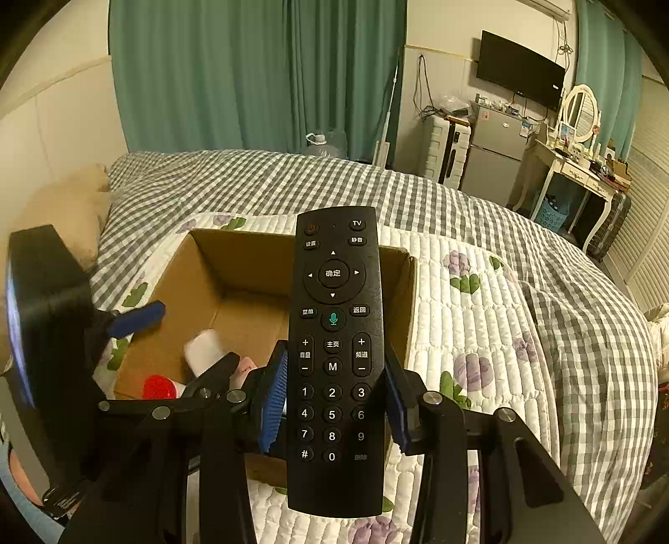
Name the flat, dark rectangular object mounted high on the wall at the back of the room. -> It is a television.
depth from camera for point column 300, row 181
(in metres) Leave out the unit. -> 0.463
Work out which of the black remote seen at column 335, row 360 and the quilted bed seen at column 481, row 318 is closer to the camera. -> black remote
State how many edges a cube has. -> A cube has 12 edges.
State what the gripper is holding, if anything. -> A black remote control
Which lies at a shorter distance from the camera: point column 337, row 450 or point column 180, row 158? -> point column 337, row 450
Say the depth of point column 274, row 147. (in metres) Leave out the unit. -> 1.831
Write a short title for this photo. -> Gripper at work in a bedroom
